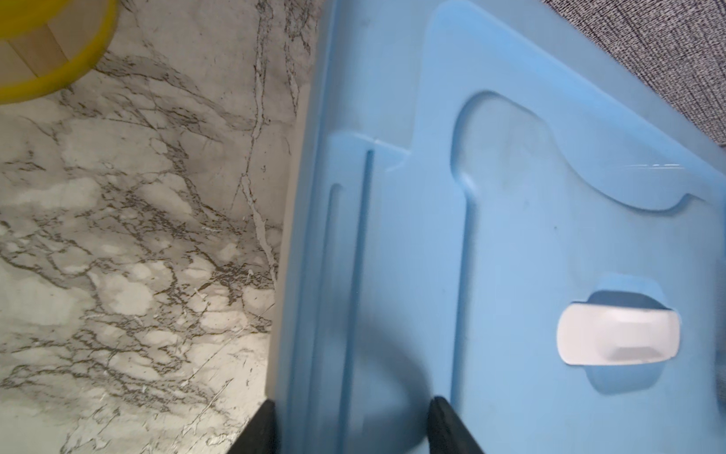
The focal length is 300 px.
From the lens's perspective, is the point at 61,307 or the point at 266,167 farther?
the point at 266,167

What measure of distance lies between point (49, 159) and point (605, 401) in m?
0.332

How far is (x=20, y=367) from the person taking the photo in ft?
0.535

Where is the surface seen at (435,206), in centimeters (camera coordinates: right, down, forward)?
(2.4, -0.6, 9.8)

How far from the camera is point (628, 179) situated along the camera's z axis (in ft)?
0.519

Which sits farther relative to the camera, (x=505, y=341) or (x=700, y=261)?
(x=700, y=261)

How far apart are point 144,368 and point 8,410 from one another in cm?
6.6

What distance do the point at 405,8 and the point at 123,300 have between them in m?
0.225

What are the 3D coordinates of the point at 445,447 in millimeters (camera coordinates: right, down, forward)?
(20, 52, 73)

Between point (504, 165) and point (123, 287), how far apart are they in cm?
23.4

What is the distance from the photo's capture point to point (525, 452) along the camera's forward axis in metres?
0.113

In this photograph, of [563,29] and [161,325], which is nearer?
[563,29]

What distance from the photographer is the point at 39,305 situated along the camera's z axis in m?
0.170

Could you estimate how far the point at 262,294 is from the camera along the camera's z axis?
23.6cm

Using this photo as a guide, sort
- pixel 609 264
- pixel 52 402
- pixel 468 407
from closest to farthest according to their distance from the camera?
1. pixel 468 407
2. pixel 609 264
3. pixel 52 402

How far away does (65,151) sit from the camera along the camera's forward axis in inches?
7.23

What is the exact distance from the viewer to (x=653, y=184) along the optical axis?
17.1cm

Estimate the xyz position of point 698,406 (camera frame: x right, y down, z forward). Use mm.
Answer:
(210, 106, 187)

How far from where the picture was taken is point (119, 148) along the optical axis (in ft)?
0.650

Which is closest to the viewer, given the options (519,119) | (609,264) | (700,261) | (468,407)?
(468,407)

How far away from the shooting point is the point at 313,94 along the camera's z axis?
0.270 ft

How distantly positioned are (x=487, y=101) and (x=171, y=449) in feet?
0.901

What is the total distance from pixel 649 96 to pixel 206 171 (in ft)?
0.895
